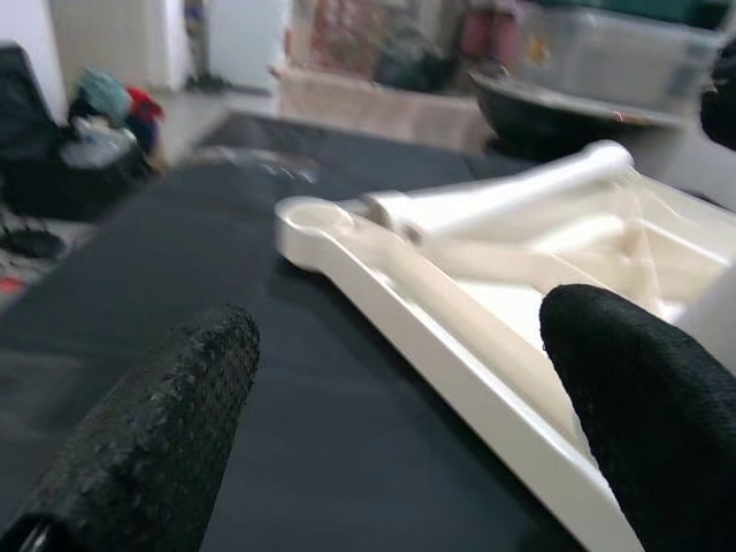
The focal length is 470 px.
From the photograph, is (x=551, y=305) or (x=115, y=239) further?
(x=115, y=239)

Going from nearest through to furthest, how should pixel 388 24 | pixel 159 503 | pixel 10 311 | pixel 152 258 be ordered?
pixel 159 503 < pixel 10 311 < pixel 152 258 < pixel 388 24

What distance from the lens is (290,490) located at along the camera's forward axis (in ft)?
0.699

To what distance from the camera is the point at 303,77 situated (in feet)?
3.664

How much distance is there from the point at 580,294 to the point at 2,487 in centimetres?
22.8

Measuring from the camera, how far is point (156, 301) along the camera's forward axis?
1.012 ft

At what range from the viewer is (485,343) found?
297 millimetres

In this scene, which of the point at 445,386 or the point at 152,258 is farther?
the point at 152,258

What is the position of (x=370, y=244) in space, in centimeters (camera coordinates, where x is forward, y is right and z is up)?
(37.1, -0.1, 2.5)

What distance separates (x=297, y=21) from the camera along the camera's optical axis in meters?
1.087

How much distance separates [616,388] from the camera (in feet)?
0.252

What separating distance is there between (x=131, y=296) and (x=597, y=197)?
515 millimetres

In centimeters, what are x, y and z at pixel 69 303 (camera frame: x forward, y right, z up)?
(28.9, -19.0, -1.7)

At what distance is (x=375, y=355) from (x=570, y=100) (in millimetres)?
741

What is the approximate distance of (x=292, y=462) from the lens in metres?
0.226

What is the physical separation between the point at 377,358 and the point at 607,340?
0.234 meters

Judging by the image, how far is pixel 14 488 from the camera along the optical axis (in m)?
0.188

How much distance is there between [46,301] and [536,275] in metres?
0.366

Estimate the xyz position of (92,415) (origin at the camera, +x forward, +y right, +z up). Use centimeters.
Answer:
(6.2, -3.7, -1.9)

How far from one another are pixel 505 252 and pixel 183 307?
0.880 feet

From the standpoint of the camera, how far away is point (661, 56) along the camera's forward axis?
818 mm

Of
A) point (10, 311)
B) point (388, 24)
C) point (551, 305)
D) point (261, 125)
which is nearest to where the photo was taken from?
point (551, 305)

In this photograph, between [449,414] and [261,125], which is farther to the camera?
[261,125]
